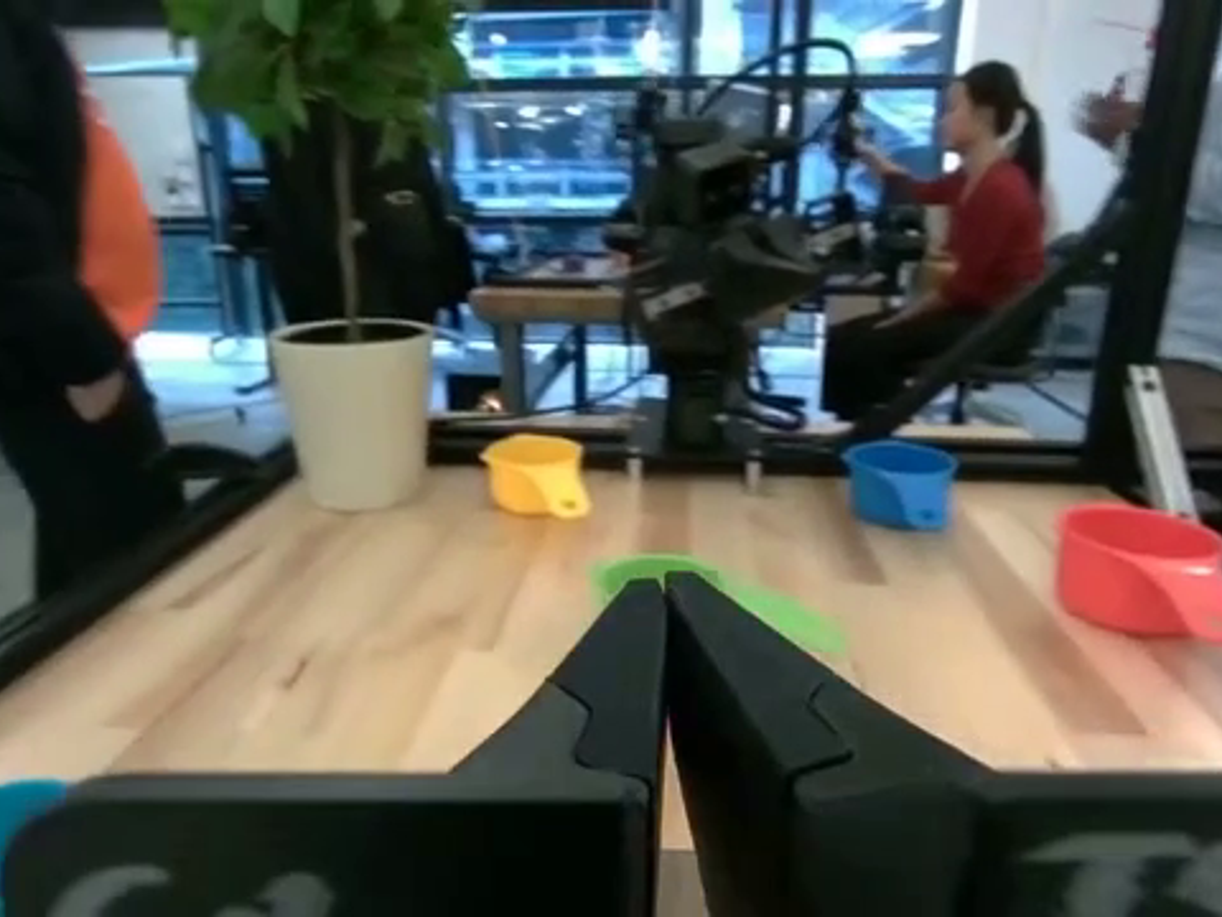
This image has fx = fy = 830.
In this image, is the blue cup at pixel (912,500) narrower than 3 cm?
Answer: No.
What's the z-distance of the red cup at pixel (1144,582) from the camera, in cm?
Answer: The red cup at pixel (1144,582) sits about 46.3 cm away.
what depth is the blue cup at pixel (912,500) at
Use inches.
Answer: Looks like 24.0 in.
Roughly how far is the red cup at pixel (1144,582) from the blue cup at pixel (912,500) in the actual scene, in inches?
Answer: About 6.6 in apart.
